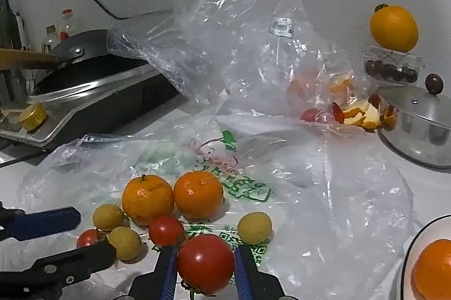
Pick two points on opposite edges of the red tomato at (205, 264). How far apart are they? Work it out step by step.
Real size ≈ 2.8 cm
Opposite edges: (192, 236), (218, 292)
Size in the image = √((218 − 192)² + (292 − 236)²) = 62 px
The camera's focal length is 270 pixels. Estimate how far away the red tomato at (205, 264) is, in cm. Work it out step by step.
Distance from the camera = focal length × real size ÷ size in the image = 270 × 2.8 ÷ 62 = 12.2 cm
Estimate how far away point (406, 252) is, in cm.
13.0
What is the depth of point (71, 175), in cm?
24.8
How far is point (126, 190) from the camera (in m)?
0.21
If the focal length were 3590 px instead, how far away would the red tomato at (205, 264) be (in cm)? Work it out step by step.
Distance from the camera = focal length × real size ÷ size in the image = 3590 × 2.8 ÷ 62 = 162.1 cm
